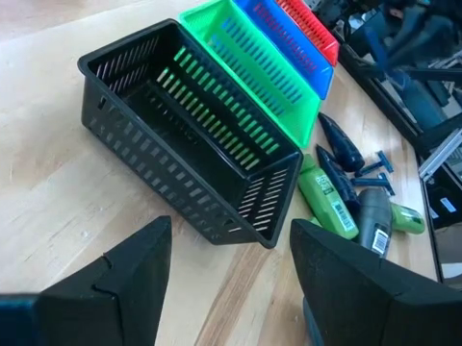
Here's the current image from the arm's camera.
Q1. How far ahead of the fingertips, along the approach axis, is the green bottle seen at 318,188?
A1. Around 19.6 centimetres to go.

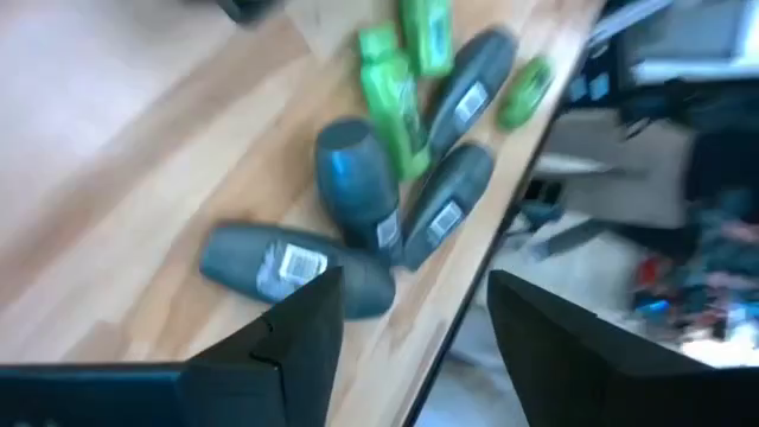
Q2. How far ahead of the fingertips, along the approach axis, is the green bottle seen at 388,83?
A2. Around 15.0 centimetres to go.

